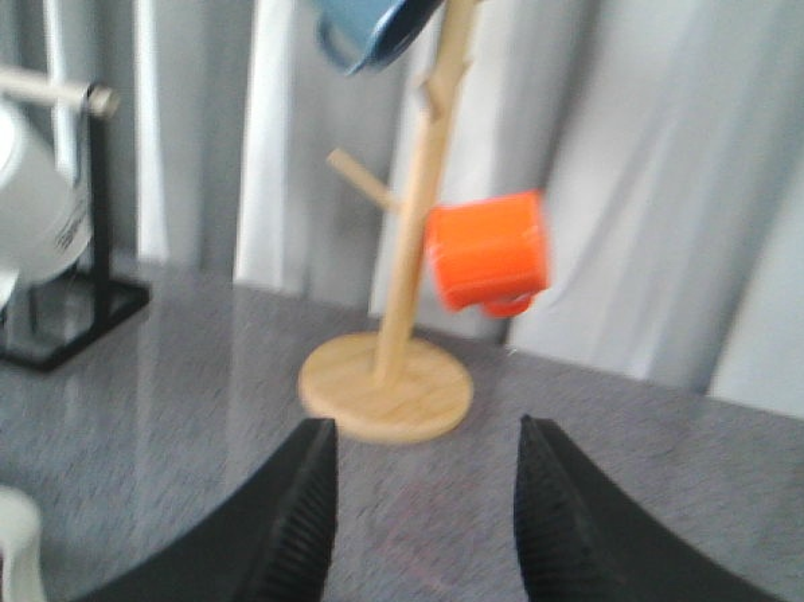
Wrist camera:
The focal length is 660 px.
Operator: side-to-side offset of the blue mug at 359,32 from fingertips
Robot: left by 46 mm
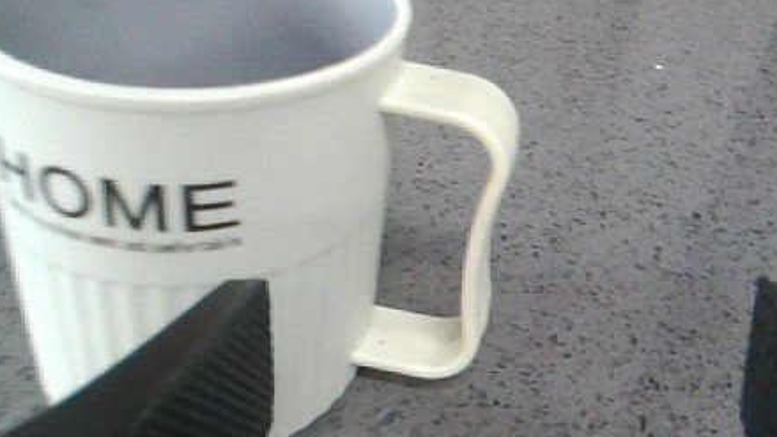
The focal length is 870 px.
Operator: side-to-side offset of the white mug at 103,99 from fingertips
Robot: left by 67 mm
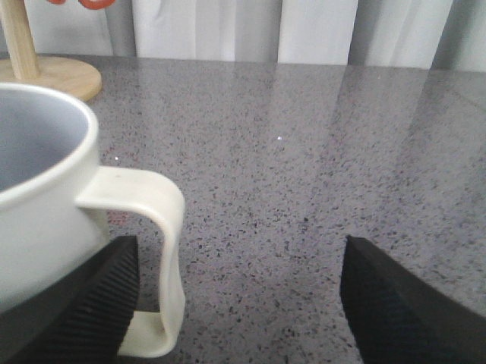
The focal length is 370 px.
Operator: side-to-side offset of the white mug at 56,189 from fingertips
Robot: left by 49 mm
